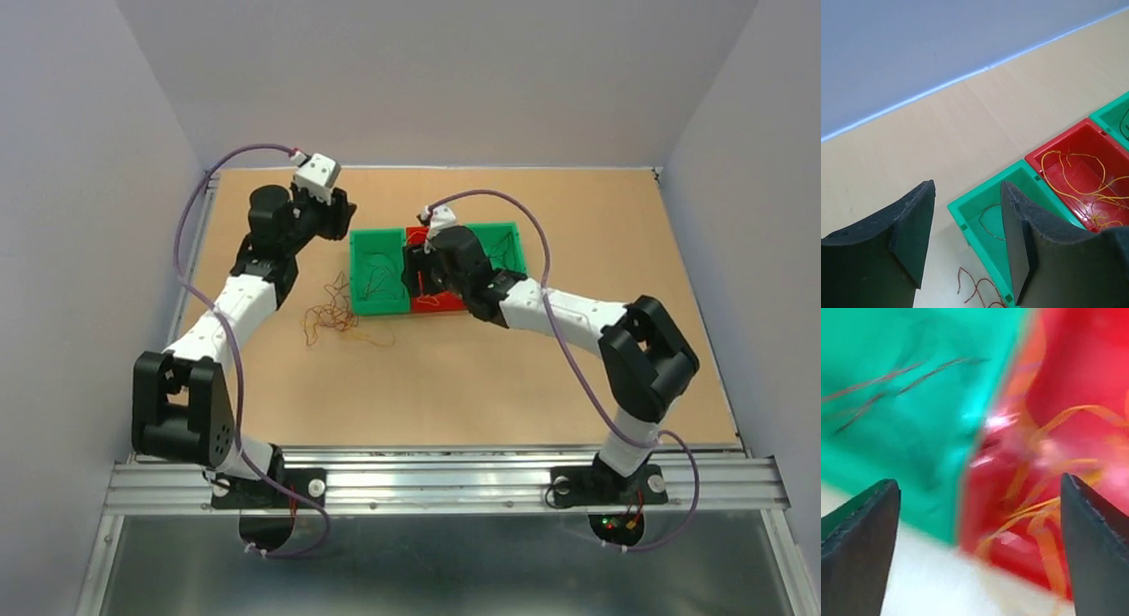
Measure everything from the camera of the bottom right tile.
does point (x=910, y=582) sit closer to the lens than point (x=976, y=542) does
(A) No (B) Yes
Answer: A
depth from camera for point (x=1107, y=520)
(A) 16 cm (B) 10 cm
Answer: B
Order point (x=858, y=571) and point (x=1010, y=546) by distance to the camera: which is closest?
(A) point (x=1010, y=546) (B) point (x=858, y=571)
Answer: B
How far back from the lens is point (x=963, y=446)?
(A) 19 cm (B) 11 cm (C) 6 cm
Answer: A
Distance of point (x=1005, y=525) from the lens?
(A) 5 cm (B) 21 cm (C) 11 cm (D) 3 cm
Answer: B
